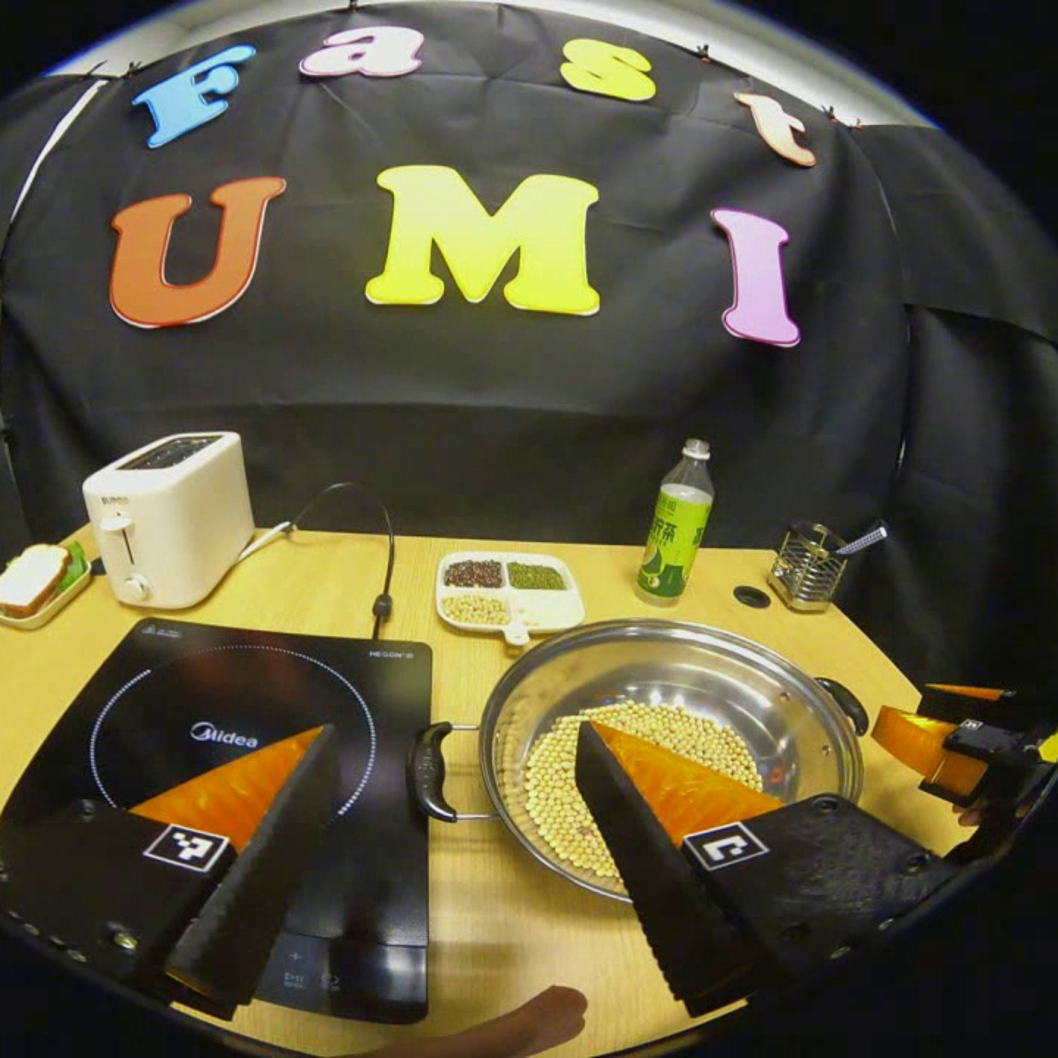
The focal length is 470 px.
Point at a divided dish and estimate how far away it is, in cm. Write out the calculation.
Position in the image: (509, 585)
Edges: (435, 598), (582, 598)
Size in the image = 582 − 435 = 147 px
Physical size ≈ 15.6 cm
Depth = focal length × physical size ÷ size in the image = 470 × 15.6 ÷ 147 = 49.9 cm
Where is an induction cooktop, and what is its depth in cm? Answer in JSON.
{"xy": [224, 722], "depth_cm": 24.9}
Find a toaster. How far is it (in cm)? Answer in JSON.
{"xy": [166, 516], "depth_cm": 38.2}
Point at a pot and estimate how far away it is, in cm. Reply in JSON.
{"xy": [672, 735], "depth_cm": 29.6}
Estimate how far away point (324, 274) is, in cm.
56.4
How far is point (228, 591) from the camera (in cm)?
47.5
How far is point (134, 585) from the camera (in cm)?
38.5
